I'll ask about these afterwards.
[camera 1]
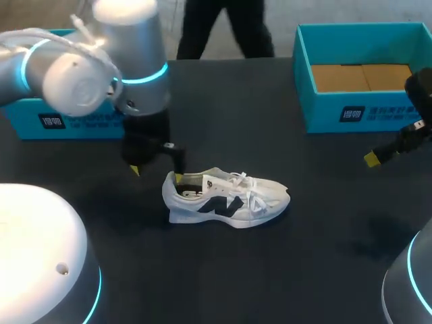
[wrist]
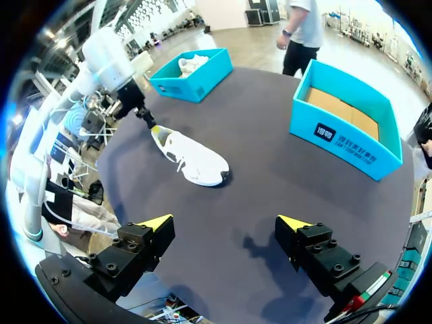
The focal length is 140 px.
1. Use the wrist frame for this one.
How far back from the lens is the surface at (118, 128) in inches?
30.3 inches
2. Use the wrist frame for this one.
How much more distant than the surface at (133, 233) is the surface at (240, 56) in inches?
83.8 inches
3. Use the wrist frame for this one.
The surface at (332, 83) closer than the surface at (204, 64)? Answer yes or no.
yes
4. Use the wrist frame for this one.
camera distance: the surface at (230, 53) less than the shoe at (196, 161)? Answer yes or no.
no
